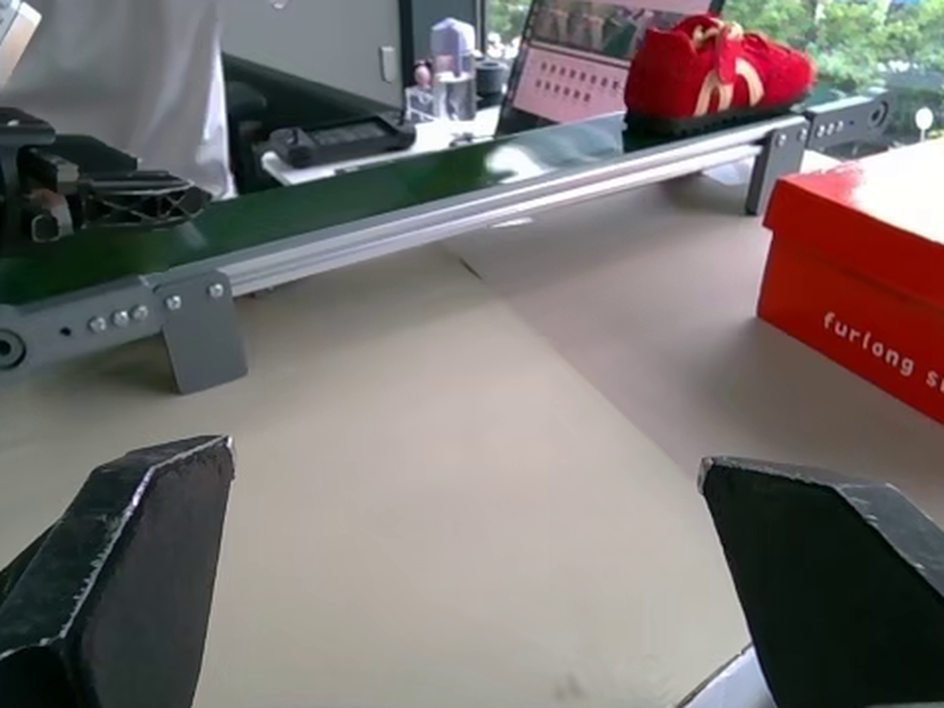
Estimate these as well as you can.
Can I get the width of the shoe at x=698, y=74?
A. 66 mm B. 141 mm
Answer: A.
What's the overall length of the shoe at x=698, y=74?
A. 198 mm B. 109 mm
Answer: B.
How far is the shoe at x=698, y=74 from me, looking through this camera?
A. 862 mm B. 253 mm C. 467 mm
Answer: C.
